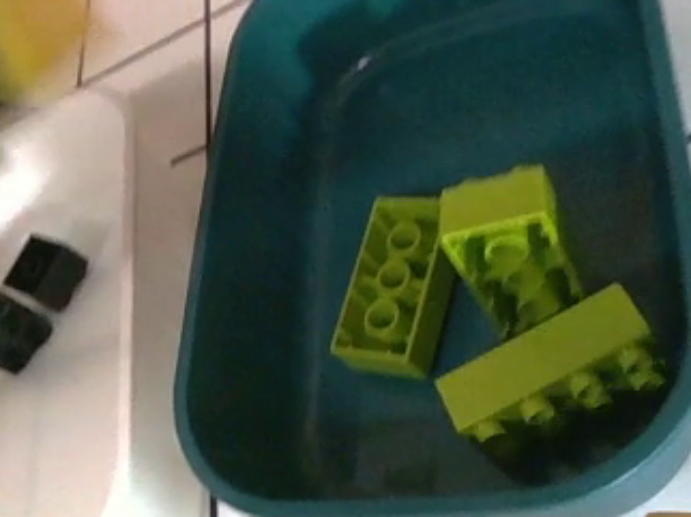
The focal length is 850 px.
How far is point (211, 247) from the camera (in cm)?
31.3
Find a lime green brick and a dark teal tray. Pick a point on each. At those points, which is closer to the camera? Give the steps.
Lime green brick: at (589, 352), depth ≈ 24.9 cm
Dark teal tray: at (475, 35), depth ≈ 37.1 cm
Depths: 24.9 < 37.1
Answer: lime green brick
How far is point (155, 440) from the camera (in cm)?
30.4
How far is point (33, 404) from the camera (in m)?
0.416
